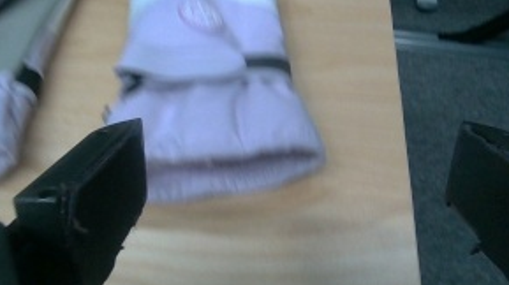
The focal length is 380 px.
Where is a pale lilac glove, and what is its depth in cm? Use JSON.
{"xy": [231, 136], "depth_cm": 17.9}
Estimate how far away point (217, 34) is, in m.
0.231
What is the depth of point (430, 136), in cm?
100.2
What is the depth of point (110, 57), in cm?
27.1
